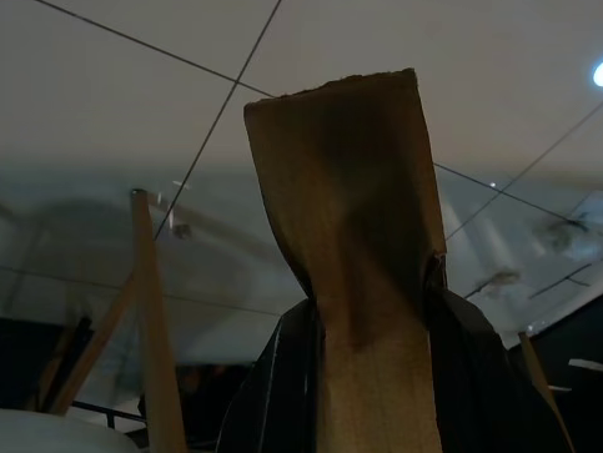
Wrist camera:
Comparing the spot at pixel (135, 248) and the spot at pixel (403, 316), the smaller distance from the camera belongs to the spot at pixel (403, 316).
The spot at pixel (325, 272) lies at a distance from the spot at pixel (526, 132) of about 893mm.
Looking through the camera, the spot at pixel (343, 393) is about 110mm away.
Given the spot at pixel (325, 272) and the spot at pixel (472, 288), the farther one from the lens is the spot at pixel (472, 288).
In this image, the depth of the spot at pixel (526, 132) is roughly 884mm.
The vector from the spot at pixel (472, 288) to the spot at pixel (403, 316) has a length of 1288mm.
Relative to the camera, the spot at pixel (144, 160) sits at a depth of 884mm.
